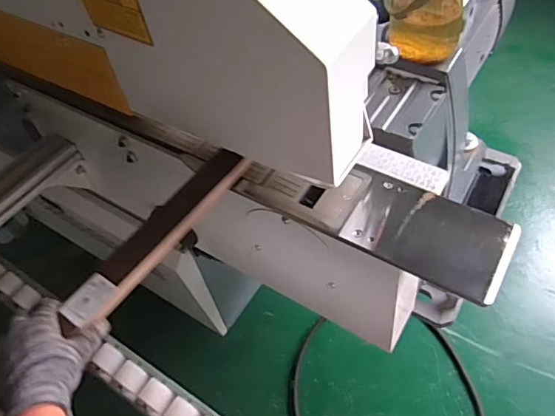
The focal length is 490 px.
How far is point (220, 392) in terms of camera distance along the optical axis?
159.1 cm

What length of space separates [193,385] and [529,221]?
4.472 ft

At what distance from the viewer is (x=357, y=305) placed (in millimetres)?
875

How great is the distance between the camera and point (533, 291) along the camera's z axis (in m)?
1.713

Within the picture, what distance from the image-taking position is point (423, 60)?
2.709 feet

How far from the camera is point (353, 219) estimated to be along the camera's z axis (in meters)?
0.794

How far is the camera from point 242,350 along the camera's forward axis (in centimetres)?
165.1

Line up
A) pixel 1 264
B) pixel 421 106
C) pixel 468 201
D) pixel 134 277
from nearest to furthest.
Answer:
pixel 134 277 → pixel 1 264 → pixel 421 106 → pixel 468 201

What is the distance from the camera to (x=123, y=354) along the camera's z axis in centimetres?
61.0

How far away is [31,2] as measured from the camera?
748 millimetres

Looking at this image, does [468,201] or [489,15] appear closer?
[489,15]

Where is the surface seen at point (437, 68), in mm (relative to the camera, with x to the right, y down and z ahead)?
(281, -247, 831)

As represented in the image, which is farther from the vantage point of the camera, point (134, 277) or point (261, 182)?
point (261, 182)

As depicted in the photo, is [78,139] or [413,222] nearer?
[413,222]

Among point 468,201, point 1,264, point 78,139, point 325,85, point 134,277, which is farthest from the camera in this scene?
point 468,201

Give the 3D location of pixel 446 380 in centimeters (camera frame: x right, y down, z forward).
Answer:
(51.6, 51.4, 152.0)

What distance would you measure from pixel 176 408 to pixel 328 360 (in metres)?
1.088

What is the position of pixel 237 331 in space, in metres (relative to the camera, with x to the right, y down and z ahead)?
(-0.126, 0.396, 1.662)

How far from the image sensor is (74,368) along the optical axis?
55.1 cm

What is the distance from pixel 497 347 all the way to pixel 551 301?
0.290 metres

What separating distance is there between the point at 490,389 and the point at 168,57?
1.320m

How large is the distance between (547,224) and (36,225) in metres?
1.904

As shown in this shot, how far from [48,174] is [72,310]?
0.516 meters
